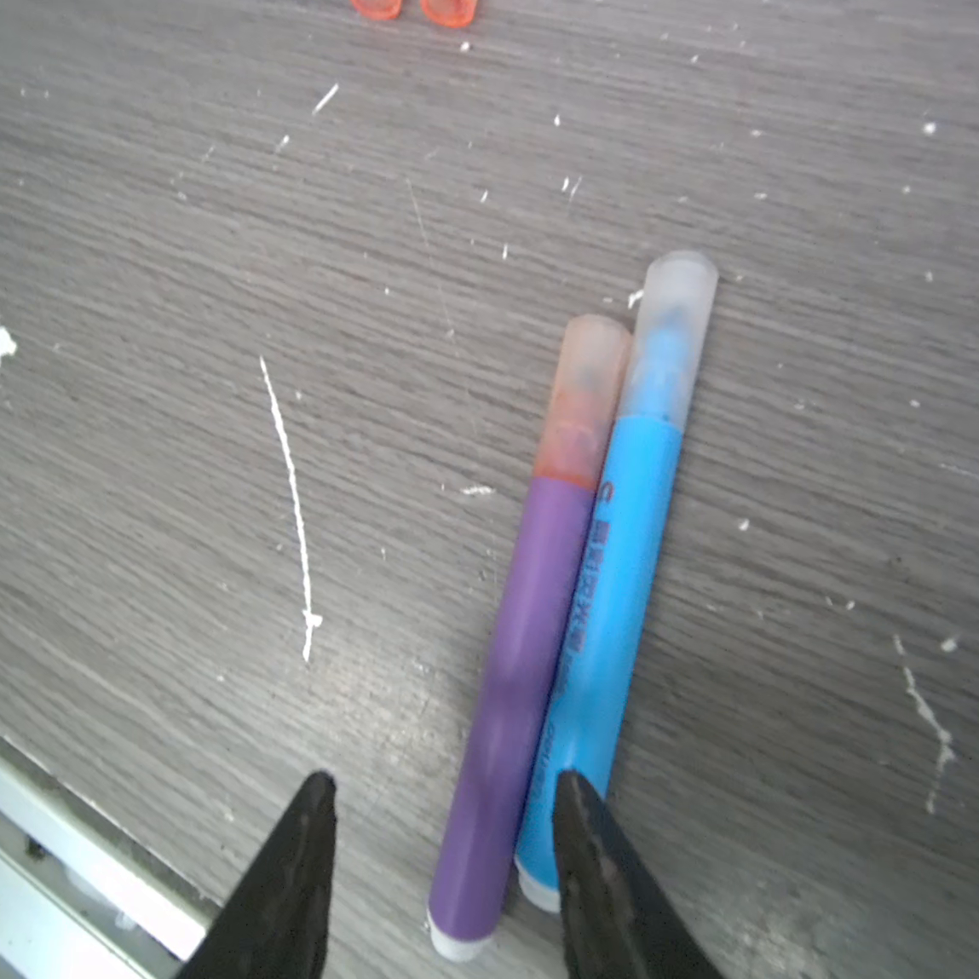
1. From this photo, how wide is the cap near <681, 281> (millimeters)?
14mm
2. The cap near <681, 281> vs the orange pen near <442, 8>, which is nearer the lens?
the cap
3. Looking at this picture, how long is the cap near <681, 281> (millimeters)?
36mm
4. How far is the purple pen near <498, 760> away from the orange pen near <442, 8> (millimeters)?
178mm
